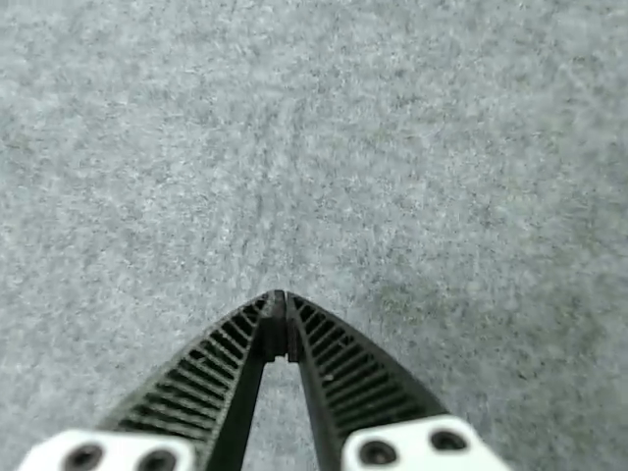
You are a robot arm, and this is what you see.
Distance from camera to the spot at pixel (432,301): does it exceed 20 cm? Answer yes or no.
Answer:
no
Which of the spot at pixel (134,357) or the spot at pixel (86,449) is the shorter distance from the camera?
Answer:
spot at pixel (86,449)
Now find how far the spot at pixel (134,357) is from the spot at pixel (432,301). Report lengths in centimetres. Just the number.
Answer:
11.6
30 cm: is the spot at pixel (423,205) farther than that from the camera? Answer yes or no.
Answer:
no
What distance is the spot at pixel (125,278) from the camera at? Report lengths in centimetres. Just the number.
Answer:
18.5
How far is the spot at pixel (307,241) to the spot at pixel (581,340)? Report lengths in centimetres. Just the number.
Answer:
10.0
